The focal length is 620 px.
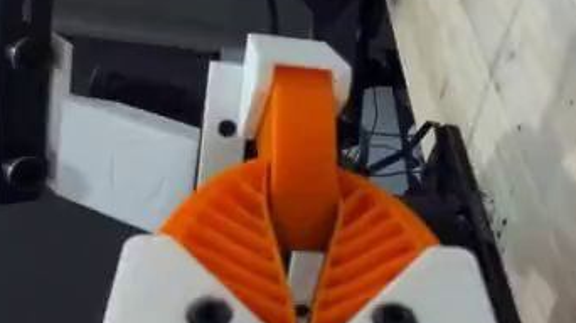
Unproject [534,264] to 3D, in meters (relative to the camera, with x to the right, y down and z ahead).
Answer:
(0.145, 0.061, 0.364)

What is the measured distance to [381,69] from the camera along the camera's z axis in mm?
985

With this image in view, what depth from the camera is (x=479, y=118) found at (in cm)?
46.0

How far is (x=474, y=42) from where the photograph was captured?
48.6 centimetres

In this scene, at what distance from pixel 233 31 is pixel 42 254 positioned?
164.1 cm

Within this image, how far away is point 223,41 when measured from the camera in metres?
3.421

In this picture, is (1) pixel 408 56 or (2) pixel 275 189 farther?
(1) pixel 408 56

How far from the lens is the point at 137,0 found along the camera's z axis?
3271 mm

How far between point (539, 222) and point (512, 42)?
0.131 metres

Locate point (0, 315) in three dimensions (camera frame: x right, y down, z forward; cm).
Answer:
(-99.0, 53.2, 213.1)

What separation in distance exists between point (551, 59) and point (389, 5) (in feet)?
1.348

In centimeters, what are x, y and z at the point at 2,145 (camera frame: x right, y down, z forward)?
(-15.1, -0.9, 32.6)

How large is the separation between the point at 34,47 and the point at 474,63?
1.060ft

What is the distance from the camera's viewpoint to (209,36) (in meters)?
3.409

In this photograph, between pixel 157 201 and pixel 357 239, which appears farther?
pixel 157 201

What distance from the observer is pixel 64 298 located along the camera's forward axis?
2209 millimetres

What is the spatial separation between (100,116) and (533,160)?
10.05 inches

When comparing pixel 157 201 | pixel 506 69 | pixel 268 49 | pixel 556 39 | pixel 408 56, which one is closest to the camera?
pixel 268 49

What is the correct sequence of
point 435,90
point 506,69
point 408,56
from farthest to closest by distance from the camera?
point 408,56
point 435,90
point 506,69

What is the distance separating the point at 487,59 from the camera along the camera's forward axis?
0.457 meters

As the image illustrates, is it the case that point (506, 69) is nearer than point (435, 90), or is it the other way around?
point (506, 69)

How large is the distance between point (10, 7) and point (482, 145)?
1.054 feet

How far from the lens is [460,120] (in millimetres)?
497
